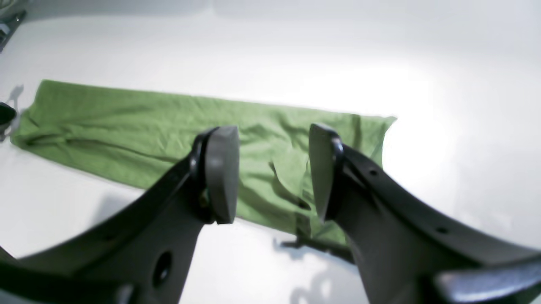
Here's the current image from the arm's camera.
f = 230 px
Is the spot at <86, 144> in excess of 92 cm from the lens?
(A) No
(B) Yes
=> A
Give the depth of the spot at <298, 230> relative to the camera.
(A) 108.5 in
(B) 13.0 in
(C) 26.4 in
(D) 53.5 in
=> B
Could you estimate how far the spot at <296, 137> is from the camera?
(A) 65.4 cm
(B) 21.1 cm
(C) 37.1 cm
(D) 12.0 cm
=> C
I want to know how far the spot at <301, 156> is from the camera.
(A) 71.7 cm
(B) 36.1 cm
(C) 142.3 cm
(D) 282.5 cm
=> B
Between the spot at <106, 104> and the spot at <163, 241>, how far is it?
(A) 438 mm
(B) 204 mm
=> A
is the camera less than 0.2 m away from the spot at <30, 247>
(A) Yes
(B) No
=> B
